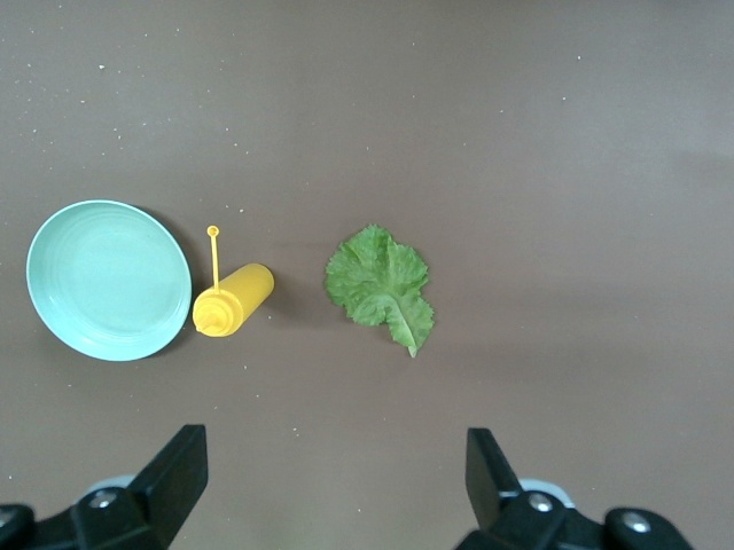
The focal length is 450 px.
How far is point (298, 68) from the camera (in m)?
0.503
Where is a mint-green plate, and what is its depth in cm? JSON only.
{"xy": [108, 275], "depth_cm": 54.9}
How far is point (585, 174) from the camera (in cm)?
52.4
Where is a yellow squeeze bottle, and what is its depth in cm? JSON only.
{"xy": [225, 304], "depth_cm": 40.8}
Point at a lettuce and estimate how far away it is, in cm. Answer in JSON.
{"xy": [375, 275], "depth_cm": 54.2}
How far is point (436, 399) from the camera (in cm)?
58.3
